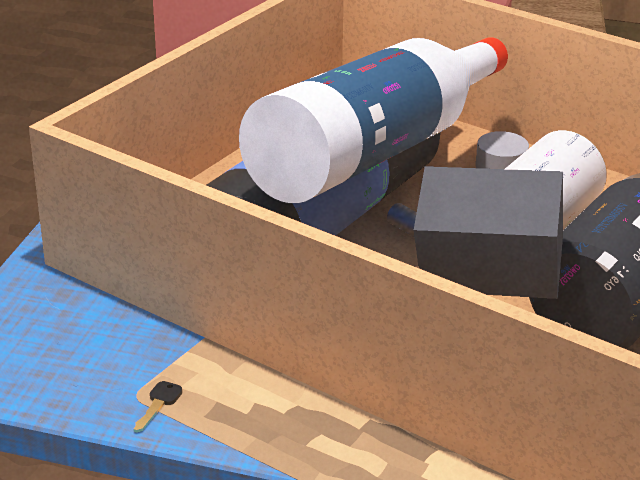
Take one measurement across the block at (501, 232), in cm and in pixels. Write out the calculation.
Real size ≈ 9.4 cm
Edges: (414, 229), (562, 235)
Apparent size = √((562 − 414)² + (235 − 229)²) = 148 px
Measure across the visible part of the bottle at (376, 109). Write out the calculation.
Real size ≈ 7.4 cm
Edges: (352, 61), (398, 153)
Apparent size = √((398 − 352)² + (153 − 61)²) = 103 px
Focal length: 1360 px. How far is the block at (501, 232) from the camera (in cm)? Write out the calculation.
Depth = focal length × real size / apparent size = 1360 × 9.4 / 148 = 86.4 cm
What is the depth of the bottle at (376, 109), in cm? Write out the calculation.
Depth = focal length × real size / apparent size = 1360 × 7.4 / 103 = 97.7 cm
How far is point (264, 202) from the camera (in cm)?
97.1
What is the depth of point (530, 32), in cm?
116.2
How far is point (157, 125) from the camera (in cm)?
109.2
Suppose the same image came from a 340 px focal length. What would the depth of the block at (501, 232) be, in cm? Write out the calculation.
Depth = focal length × real size / apparent size = 340 × 9.4 / 148 = 21.6 cm
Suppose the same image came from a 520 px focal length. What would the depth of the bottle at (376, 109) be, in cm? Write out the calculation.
Depth = focal length × real size / apparent size = 520 × 7.4 / 103 = 37.4 cm
